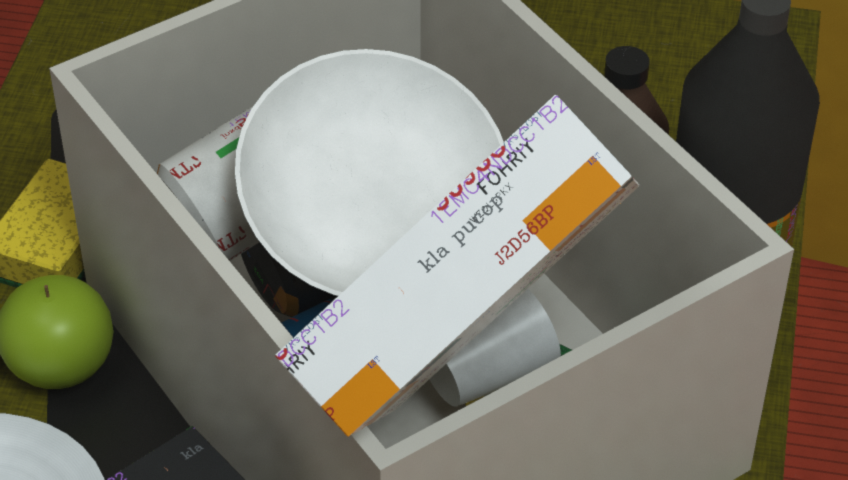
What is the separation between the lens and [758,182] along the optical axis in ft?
4.28

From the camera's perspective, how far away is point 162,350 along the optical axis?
4.572 ft

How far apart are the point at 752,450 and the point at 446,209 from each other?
39.2cm

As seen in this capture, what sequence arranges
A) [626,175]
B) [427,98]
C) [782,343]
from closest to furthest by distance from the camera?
[626,175]
[427,98]
[782,343]

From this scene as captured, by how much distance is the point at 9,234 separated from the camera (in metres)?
1.49

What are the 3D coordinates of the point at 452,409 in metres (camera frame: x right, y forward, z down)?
(0.020, 1.421, 0.119)

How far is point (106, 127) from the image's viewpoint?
1303 millimetres

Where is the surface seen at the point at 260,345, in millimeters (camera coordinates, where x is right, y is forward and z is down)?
(-97, 1203, 63)

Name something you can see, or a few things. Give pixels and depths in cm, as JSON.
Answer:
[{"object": "cup", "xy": [500, 353], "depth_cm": 135.1}]

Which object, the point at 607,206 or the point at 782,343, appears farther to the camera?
the point at 782,343

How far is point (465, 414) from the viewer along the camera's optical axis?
44.92 inches

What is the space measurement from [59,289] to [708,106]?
0.46 m

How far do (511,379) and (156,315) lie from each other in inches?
9.59

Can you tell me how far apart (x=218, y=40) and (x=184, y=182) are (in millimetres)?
128

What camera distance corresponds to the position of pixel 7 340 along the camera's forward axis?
4.578ft

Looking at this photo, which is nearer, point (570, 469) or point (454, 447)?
point (454, 447)

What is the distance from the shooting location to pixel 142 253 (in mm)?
1336

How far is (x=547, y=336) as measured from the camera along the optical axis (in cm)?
135.9
